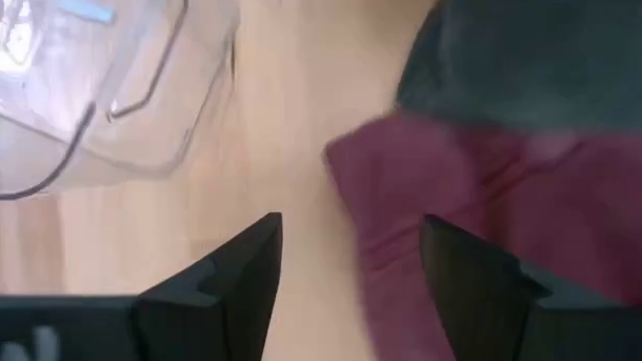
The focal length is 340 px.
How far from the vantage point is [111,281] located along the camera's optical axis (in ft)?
0.780

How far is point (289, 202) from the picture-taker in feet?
0.767

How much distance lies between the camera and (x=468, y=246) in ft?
0.264

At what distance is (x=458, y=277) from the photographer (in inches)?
3.22

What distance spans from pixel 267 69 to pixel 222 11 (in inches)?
2.17

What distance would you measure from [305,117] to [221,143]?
6.2 cm

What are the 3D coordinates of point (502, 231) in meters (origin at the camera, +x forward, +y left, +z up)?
(0.194, -0.103, -0.029)

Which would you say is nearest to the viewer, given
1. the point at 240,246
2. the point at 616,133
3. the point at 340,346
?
the point at 240,246

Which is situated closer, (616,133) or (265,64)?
(616,133)

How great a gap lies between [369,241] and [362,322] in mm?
60

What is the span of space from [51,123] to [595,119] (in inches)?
13.87

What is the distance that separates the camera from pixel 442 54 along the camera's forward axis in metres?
0.207

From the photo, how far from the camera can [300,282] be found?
0.230m

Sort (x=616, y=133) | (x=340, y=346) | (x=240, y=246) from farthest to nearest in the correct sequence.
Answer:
1. (x=340, y=346)
2. (x=616, y=133)
3. (x=240, y=246)

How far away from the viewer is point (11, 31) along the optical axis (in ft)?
0.840

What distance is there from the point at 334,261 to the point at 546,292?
0.573 ft

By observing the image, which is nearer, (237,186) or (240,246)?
(240,246)

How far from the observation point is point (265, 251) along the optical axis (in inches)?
3.31

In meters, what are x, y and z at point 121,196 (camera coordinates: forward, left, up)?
(0.241, 0.142, -0.011)

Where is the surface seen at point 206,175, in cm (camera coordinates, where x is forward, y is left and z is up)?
(23.8, 8.0, 0.4)

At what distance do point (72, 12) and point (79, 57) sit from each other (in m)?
0.036

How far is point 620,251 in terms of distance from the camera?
17.7 centimetres

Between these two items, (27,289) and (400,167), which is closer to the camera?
(400,167)
